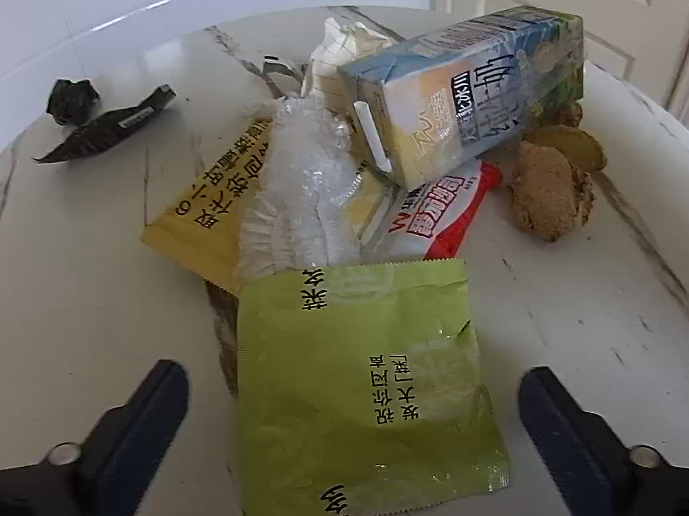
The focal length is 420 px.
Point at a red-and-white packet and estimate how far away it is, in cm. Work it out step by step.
Pixel: (426, 224)
Endpoints: (397, 194), (464, 236)
Apparent span = sqrt((464 - 397)^2 + (236 - 194)^2) = 79 px
Real span ≈ 3.6 cm
Depth = focal length * real span / apparent span = 420 * 3.6 / 79 = 19.1 cm
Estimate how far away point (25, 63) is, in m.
0.740
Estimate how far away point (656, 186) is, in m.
0.189
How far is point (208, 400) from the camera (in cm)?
13.3
